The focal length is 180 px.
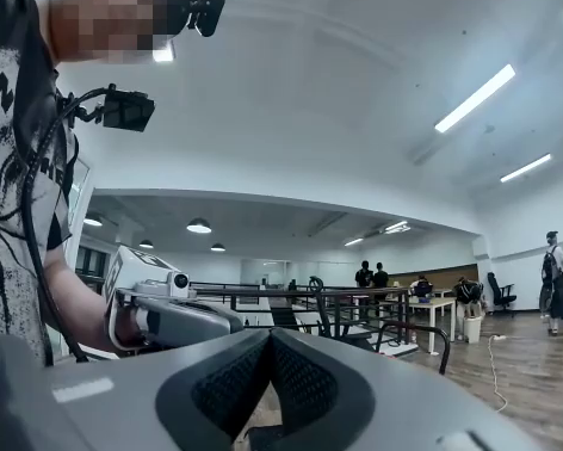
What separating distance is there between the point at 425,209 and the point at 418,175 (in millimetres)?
723

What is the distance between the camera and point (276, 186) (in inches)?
84.62

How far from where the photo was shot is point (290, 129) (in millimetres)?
2457

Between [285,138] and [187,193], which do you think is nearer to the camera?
[187,193]

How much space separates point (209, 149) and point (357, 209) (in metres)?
2.094

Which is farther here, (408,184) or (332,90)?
(408,184)

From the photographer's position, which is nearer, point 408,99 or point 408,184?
point 408,99

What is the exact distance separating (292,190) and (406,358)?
2.637 meters

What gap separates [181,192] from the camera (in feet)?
6.207

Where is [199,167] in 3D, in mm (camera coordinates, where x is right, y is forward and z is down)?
(-945, 1966, -690)

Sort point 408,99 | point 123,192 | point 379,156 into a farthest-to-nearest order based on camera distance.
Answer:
point 379,156 → point 408,99 → point 123,192

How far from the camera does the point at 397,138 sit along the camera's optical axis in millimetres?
2833

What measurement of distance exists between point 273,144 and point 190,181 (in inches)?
45.70

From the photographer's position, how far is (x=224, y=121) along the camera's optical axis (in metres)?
2.186

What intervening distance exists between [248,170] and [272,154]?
1.312ft

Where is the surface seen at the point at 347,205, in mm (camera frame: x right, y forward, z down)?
(897, 2386, -275)

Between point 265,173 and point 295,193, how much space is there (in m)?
0.437

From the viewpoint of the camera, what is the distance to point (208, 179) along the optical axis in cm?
194.9

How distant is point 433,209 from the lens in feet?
9.738

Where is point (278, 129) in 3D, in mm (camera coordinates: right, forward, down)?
(-34, 2397, -1345)

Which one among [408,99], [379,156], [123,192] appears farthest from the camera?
[379,156]

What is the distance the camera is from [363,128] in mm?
2701

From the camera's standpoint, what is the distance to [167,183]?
1827 mm
